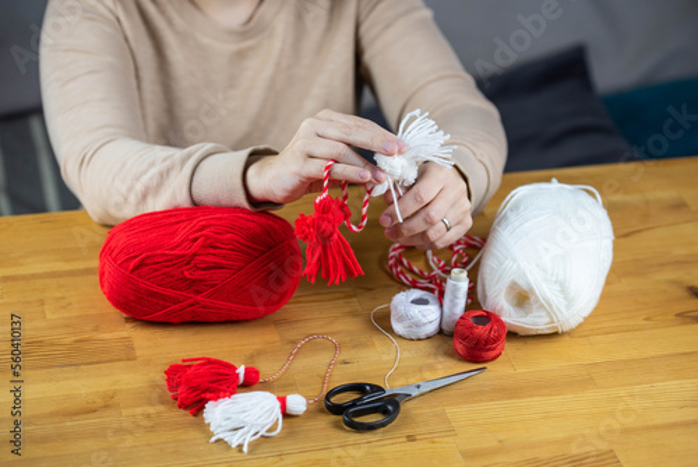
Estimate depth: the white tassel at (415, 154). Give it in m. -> I'd estimate 1.005m.
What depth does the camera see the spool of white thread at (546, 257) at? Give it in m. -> Depth: 1.003m.
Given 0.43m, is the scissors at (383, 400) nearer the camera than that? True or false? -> false
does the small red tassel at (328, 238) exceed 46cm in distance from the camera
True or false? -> true
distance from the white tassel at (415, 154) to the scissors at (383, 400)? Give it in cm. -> Just about 22.9cm.
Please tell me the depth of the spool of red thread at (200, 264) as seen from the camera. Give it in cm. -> Depth: 99.0cm.
